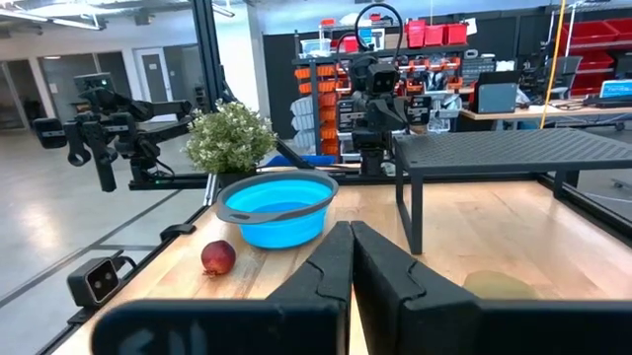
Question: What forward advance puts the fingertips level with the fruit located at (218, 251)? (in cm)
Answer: Estimated 28.5 cm.

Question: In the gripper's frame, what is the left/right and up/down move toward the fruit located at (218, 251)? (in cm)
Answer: Move 14.9 cm to the left and 19.7 cm down.

